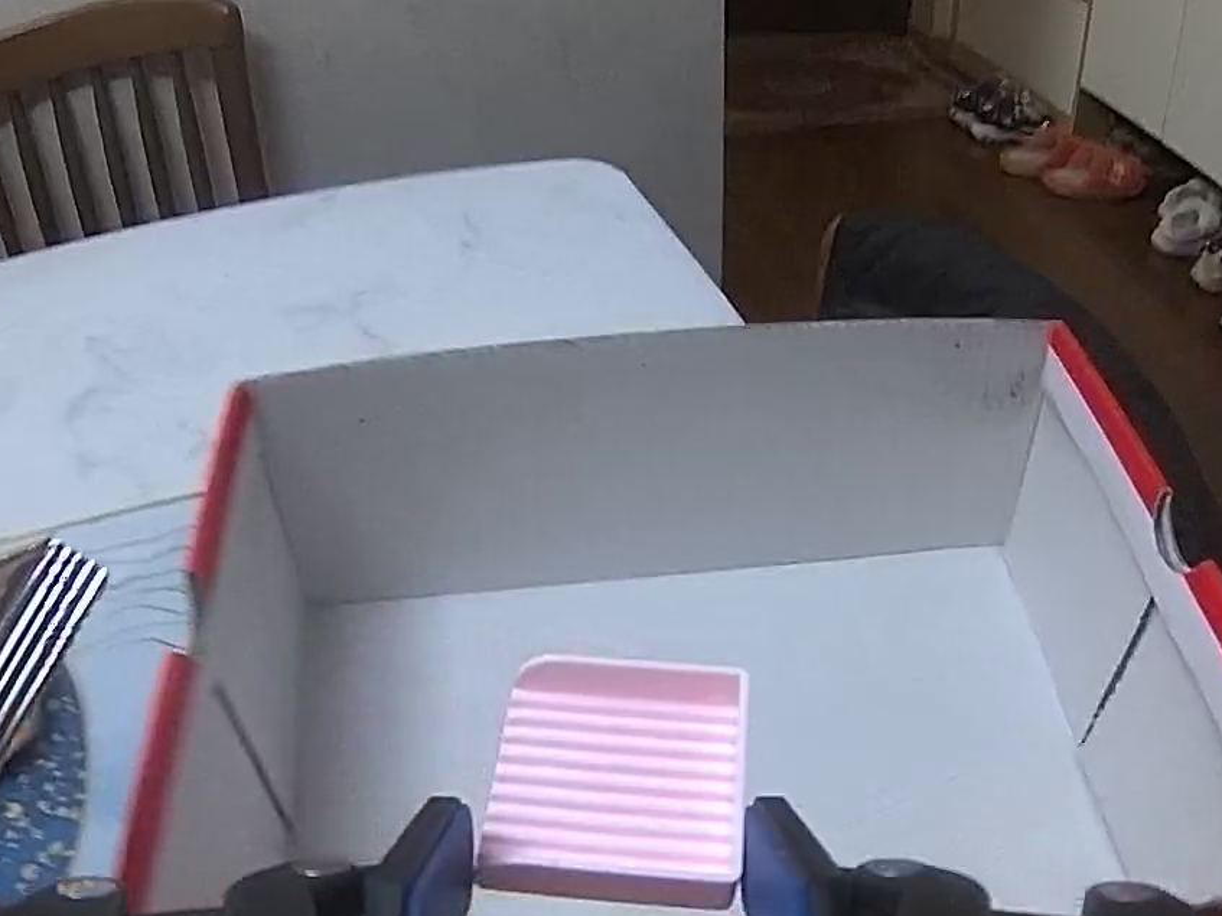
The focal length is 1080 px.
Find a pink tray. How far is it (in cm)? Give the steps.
Location: (622, 759)
Endpoints: (494, 772), (743, 789)
Size in pixels = sqrt((743 - 494)^2 + (789 - 772)^2) = 250 px
Real size ≈ 3.8 cm
Depth = focal length * real size / size in pixels = 1080 * 3.8 / 250 = 16.4 cm
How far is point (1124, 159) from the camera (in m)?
2.184
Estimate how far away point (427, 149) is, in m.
1.293
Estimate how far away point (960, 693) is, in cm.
36.7
